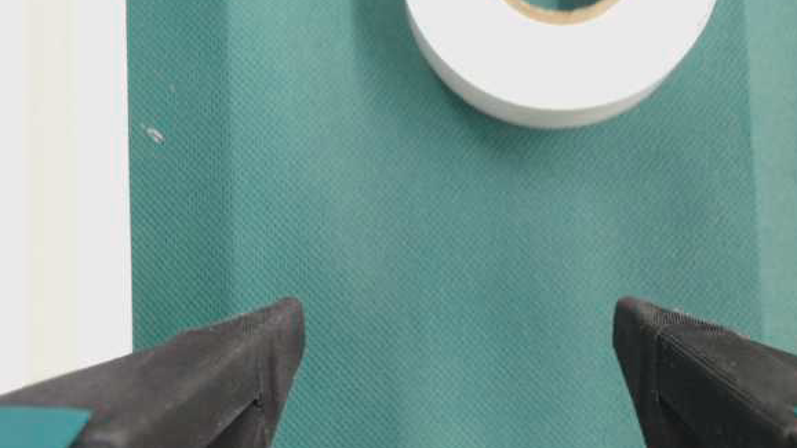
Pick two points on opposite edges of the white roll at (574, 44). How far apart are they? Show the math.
True span: about 6.3 cm
Edges: (418, 44), (694, 44)
Span in the image = 694 - 418 = 276 px
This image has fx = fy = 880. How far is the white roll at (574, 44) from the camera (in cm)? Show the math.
Depth = focal length * true span / span in the image = 880 * 6.3 / 276 = 20.1 cm
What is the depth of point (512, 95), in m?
0.200
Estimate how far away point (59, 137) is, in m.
0.220
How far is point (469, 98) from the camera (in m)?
0.209
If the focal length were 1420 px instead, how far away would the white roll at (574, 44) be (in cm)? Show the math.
Depth = focal length * true span / span in the image = 1420 * 6.3 / 276 = 32.4 cm
